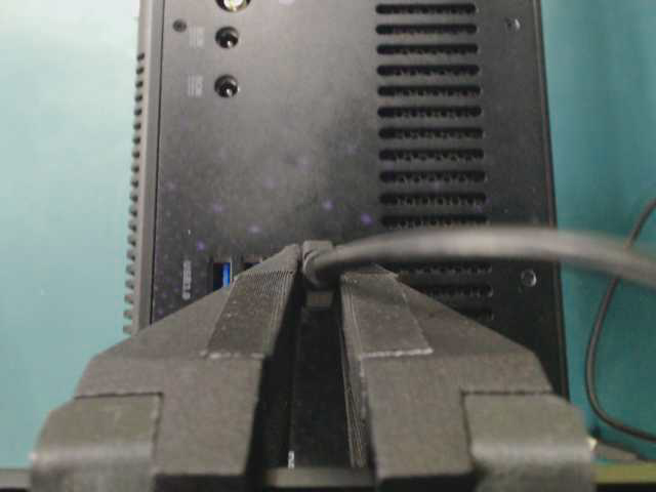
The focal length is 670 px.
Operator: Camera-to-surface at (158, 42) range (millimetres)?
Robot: 184
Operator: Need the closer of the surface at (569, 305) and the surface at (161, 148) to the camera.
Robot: surface at (161, 148)
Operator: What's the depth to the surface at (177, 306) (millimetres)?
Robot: 175
